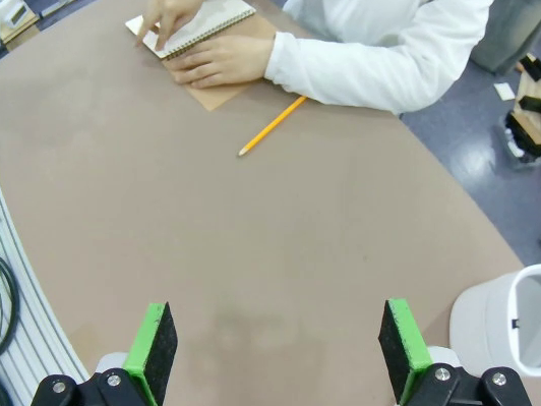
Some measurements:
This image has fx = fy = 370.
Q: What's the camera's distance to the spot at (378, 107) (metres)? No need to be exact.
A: The camera is 0.56 metres from the spot at (378, 107).
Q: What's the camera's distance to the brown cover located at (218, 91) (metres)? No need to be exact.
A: The camera is 0.57 metres from the brown cover located at (218, 91).
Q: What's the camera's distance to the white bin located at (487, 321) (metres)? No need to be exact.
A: The camera is 0.37 metres from the white bin located at (487, 321).
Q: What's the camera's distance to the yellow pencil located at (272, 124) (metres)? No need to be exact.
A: The camera is 0.54 metres from the yellow pencil located at (272, 124).
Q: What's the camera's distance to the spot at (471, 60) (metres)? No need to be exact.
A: The camera is 1.91 metres from the spot at (471, 60).
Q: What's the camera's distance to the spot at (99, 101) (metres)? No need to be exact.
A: The camera is 0.55 metres from the spot at (99, 101).
